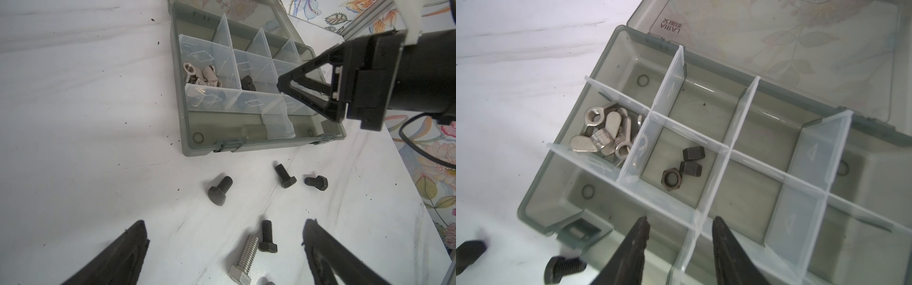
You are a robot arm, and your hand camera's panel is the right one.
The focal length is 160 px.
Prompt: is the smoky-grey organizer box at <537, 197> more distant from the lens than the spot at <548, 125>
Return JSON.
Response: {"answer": false}

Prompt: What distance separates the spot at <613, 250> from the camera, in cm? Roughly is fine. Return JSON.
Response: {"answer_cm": 15}

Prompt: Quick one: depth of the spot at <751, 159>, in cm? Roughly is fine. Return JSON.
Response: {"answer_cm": 12}

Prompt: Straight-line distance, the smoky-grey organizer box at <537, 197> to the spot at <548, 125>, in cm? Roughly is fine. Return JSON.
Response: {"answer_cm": 9}

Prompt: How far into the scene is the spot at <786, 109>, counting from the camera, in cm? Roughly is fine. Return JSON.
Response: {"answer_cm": 16}

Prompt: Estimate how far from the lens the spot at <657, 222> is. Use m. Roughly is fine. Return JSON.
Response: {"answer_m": 0.17}

